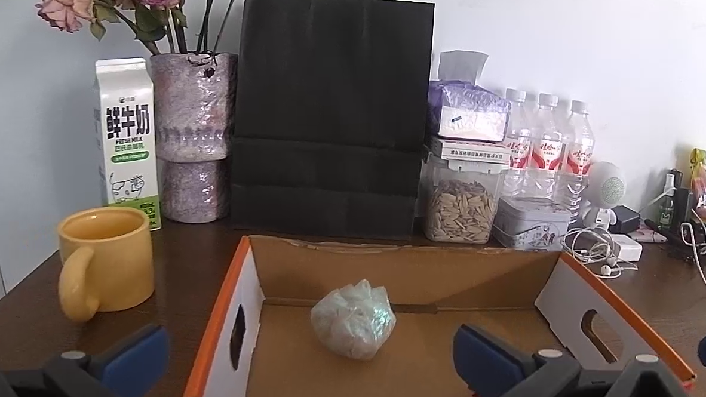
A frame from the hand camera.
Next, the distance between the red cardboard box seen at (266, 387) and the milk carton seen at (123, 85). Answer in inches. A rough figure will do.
~16 inches.
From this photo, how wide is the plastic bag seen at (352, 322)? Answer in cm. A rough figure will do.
~6 centimeters.
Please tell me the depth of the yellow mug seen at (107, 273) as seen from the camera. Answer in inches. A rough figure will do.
~15 inches.
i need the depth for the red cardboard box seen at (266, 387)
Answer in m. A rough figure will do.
~0.32 meters.
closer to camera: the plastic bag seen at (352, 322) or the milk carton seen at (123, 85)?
The plastic bag.
